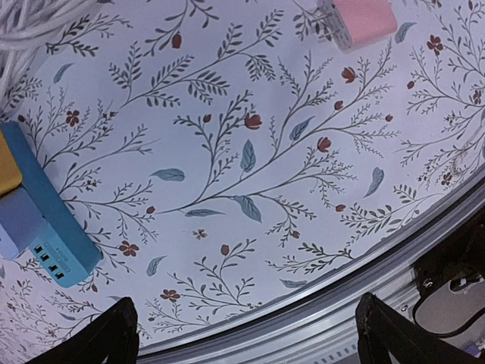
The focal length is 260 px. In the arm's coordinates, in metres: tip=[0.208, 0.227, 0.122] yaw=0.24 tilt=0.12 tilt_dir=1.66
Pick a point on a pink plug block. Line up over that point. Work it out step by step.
Pink plug block: pixel (369, 19)
Going straight down, the gripper lands at: (242, 202)
Gap right in the image ≈ 0.086 m
Gap up in the image ≈ 0.136 m
Image right, in the arm's axes = (cos(yaw), sin(yaw)) = (cos(0.24), sin(0.24)) = (0.971, 0.238)
Image up, in the arm's axes = (-sin(yaw), cos(yaw)) = (-0.238, 0.971)
Move = gap right · image right + gap up · image up = 0.086 · (0.971, 0.238) + 0.136 · (-0.238, 0.971) = (0.051, 0.153) m
New position = tip + move = (0.208, 0.227) + (0.051, 0.153) = (0.259, 0.380) m
Distance to move = √(0.051² + 0.153²) = 0.161 m
Lined up already (within 0.02 m)? 0.161 ≥ 0.02, so no
